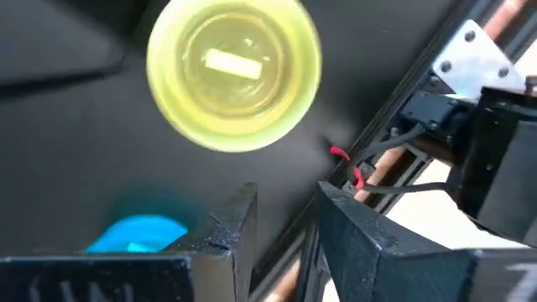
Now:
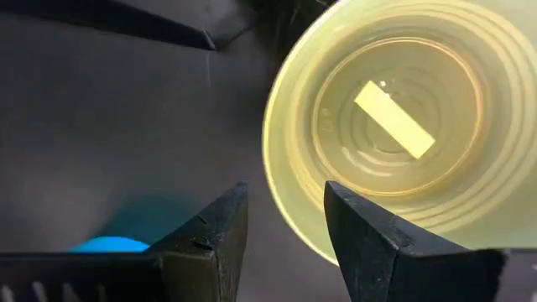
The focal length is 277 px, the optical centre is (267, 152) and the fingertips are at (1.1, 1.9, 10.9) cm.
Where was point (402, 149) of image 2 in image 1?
[247, 78]
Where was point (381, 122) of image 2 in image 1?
[226, 70]
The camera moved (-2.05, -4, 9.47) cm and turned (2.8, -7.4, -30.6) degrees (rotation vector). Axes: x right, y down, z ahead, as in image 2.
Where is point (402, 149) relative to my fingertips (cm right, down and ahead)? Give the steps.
Same point in image 1: (247, 78)
Lens distortion: small
Corrected for the turn = (247, 78) rotated by (-2.8, 7.4, 30.6) degrees = (318, 101)
Shift in x = 318 - 402 = -84 px
Pixels from centre = 318 - 267 = 51 px
Depth = (focal length × move right - pixels from centre × move ahead) / shift = (277 × (-2.05) - 51 × 9.47) / (-84) = (-567.85 - 482.97) / (-84) = -1050.82 / (-84) = 12.5 cm
Right of the camera = (x - centre x) × depth / focal length = (402 - 267) × 12.5 / 277 = 6.1 cm
Down from the camera = (y - centre y) × depth / focal length = (149 - 152) × 12.5 / 277 = -0.1 cm
From the fingertips = (right, down, depth) - fingertips = (6.1, -0.1, 12.5) - (1.1, 1.9, 10.9) = (5.0, -2.0, 1.6) cm
Would the fingertips close on that exact spot? no
